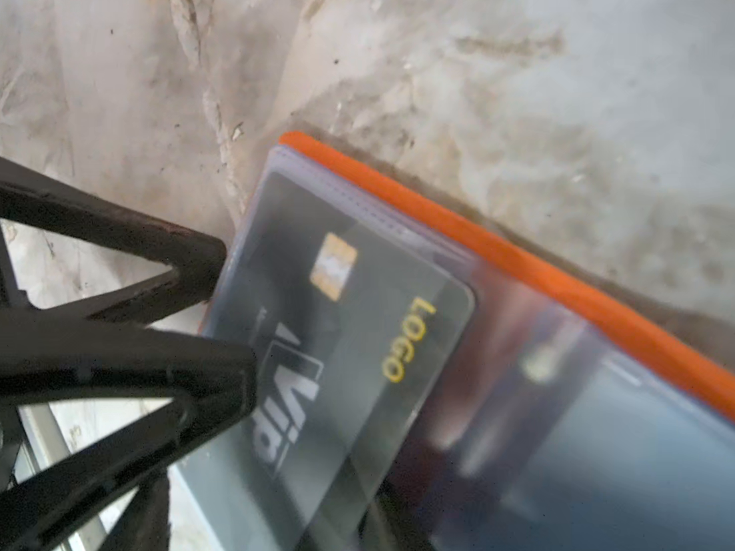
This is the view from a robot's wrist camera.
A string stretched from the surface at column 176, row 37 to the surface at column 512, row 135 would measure 0.108 m.
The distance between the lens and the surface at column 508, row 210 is 0.090 m.
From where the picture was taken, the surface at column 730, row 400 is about 0.075 m away.
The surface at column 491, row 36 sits 0.089 m from the camera.
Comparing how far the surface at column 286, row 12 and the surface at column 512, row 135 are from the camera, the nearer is the surface at column 512, row 135.
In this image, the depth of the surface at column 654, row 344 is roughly 0.078 m.
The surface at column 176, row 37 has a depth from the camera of 0.131 m.
